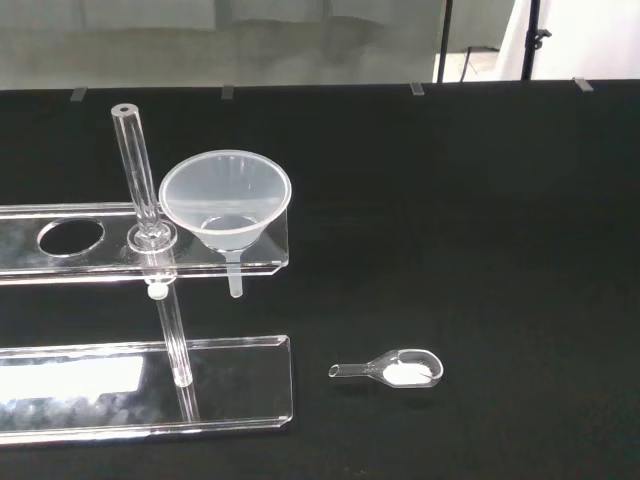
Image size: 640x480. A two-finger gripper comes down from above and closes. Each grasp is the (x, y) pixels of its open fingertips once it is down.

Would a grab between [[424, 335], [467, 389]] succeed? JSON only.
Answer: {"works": false, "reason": "misses"}

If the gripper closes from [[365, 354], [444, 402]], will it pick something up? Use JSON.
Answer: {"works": true}

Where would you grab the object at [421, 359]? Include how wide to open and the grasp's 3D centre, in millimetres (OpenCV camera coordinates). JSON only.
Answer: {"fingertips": [[398, 346], [410, 400]], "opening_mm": 62, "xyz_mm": [77, 124, 578]}

